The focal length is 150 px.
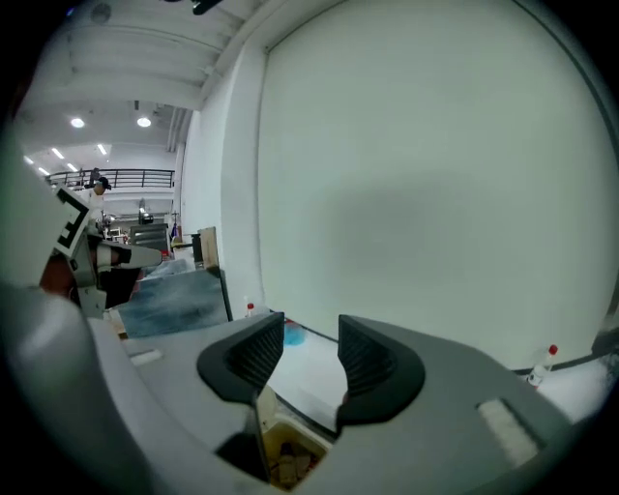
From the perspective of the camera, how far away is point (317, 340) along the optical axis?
66.7cm

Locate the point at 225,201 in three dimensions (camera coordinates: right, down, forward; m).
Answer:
(-0.426, -0.216, 0.645)

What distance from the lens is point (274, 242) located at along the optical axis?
70.1 cm

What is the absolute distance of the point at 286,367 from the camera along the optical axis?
51.0cm

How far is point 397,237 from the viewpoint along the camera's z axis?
0.370m

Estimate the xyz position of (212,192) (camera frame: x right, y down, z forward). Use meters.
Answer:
(-0.563, -0.296, 0.706)

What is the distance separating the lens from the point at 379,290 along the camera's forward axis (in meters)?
0.414

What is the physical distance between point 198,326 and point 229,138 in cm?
95.1

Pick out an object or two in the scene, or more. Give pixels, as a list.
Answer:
- trash bin [305, 428]

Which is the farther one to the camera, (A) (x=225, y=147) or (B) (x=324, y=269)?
(A) (x=225, y=147)

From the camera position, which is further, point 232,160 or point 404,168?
point 232,160

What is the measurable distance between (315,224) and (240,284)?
0.510 meters

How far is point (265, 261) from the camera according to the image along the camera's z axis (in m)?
0.766

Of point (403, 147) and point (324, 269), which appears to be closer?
point (403, 147)

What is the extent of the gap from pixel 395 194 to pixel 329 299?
41.6 cm

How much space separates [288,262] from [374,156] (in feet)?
1.722

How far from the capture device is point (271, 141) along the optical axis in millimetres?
649

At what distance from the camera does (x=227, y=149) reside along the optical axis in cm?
62.1
